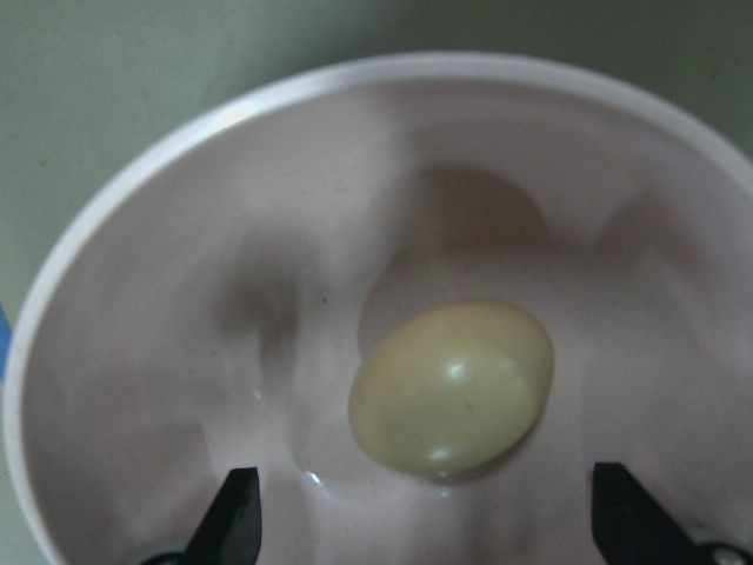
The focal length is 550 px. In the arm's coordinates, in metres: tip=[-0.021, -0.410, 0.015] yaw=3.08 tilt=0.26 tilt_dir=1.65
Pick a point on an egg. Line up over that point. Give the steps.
Egg: pixel (453, 385)
Going straight down, the gripper lands at: (413, 425)
Gap right in the image ≈ 0.007 m
Gap up in the image ≈ 0.039 m
Image right, in the arm's axes = (cos(yaw), sin(yaw)) = (cos(3.08), sin(3.08)) = (-0.998, 0.062)
Image up, in the arm's axes = (-sin(yaw), cos(yaw)) = (-0.062, -0.998)
Move = gap right × image right + gap up × image up = 0.007 × (-0.998, 0.062) + 0.039 × (-0.062, -0.998) = (-0.009, -0.038) m
Goal = tip + move = (-0.021, -0.410) + (-0.009, -0.038) = (-0.030, -0.448) m
Length of the move = √((-0.009)² + (-0.038)²) = 0.039 m
Lined up before moving (within 0.02 m)? 0.039 ≥ 0.02, so no
